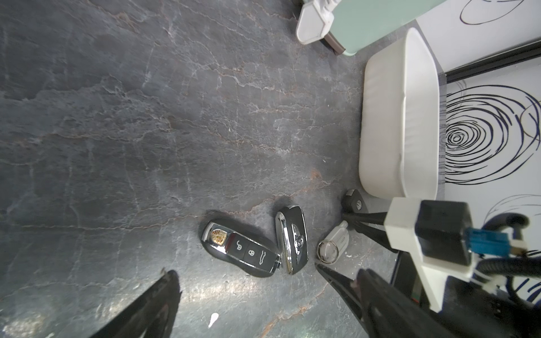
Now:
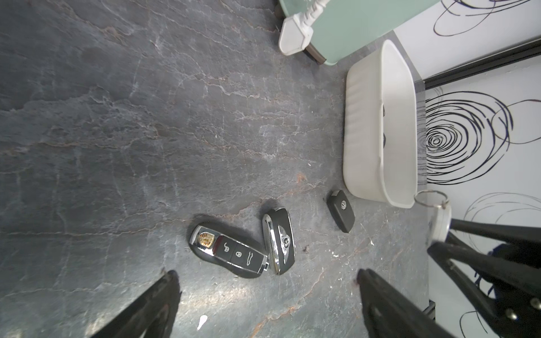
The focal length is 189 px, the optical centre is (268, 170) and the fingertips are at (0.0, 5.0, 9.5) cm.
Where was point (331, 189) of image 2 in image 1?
[345, 187]
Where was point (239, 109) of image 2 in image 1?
[253, 101]
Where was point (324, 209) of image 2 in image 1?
[338, 207]
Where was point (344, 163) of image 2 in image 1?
[360, 160]
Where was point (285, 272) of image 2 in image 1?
[297, 271]
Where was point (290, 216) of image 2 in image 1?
[303, 214]
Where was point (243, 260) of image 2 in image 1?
[256, 259]
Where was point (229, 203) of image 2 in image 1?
[241, 200]
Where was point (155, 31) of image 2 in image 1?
[168, 18]
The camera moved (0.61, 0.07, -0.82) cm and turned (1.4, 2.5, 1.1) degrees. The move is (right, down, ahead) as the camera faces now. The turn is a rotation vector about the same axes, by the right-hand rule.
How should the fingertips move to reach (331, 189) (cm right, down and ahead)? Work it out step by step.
In image 1: (345, 187)
Lens distortion: small
With the camera's turn undone = (345, 187) rotated by (-1.4, -2.5, -1.1) degrees = (336, 190)
Shift in x = 336 − 331 = 5 px, too small to triangulate
Depth by eye ≈ 29.1 cm
Right of the camera ≈ 9.7 cm
Down from the camera ≈ 2.7 cm
From the fingertips = (right, down, depth) − fingertips = (9.7, 2.7, 29.1) − (0.0, 5.0, 9.5) = (9.7, -2.3, 19.6) cm
Would the fingertips close on that exact spot? no
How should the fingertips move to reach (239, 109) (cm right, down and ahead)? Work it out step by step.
In image 1: (253, 101)
Lens distortion: small
With the camera's turn undone = (253, 101) rotated by (-1.4, -2.5, -1.1) degrees = (244, 106)
Shift in x = 244 − 239 = 5 px, too small to triangulate
Depth by eye ≈ 19.6 cm
Right of the camera ≈ -3.0 cm
Down from the camera ≈ -5.9 cm
From the fingertips = (right, down, depth) − fingertips = (-3.0, -5.9, 19.6) − (0.0, 5.0, 9.5) = (-3.0, -10.9, 10.1) cm
Would the fingertips close on that exact spot? no
